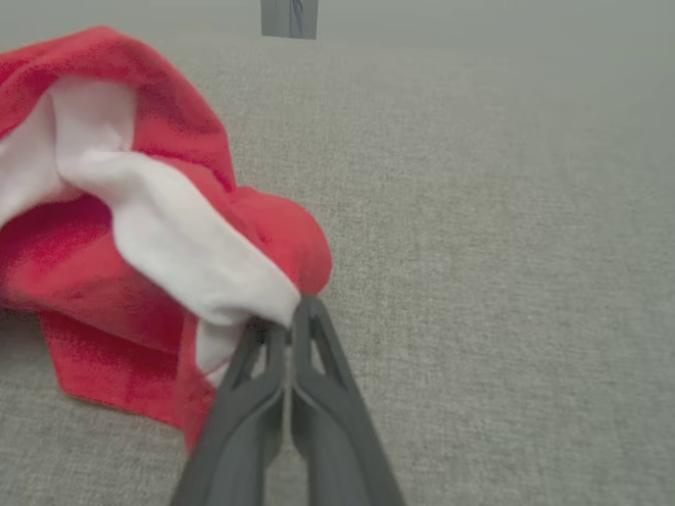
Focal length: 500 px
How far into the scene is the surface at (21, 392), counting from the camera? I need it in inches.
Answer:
roughly 4.8 in
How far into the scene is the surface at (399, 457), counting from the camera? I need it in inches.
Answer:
roughly 4.8 in
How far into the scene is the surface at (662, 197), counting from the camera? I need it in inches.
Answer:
roughly 8.6 in
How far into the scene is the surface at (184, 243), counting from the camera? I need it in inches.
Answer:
roughly 3.6 in
